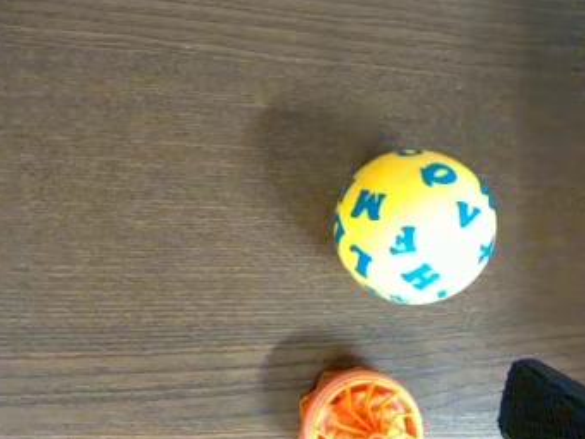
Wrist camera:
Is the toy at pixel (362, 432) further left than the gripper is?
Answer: no
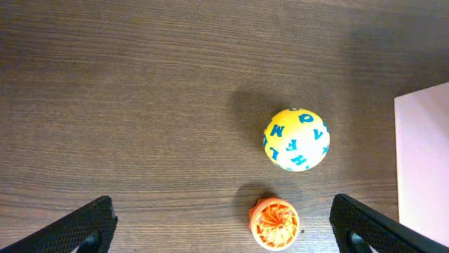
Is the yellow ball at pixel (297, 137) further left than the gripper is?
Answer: no
